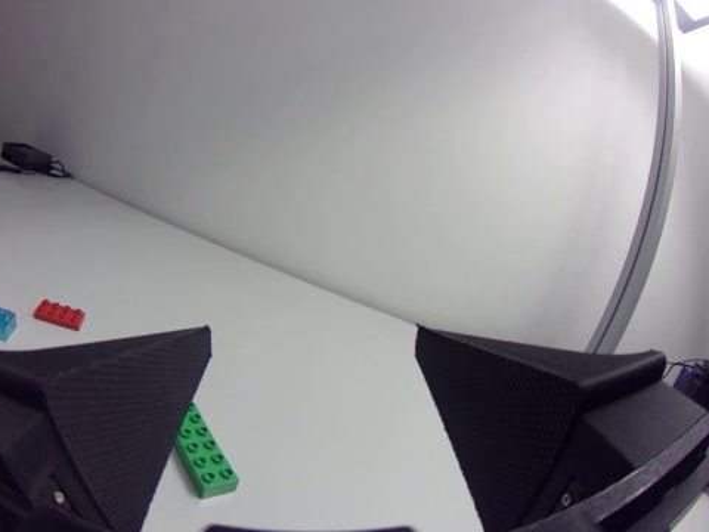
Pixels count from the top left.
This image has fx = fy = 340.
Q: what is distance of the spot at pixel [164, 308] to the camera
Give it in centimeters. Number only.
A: 42.8
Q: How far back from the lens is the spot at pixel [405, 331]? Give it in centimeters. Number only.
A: 73.6
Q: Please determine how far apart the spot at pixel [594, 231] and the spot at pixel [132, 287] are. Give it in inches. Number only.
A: 41.4
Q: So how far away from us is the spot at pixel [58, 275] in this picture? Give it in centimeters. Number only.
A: 34.9
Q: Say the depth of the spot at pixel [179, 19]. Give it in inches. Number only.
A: 26.3
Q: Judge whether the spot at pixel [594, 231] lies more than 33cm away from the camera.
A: Yes
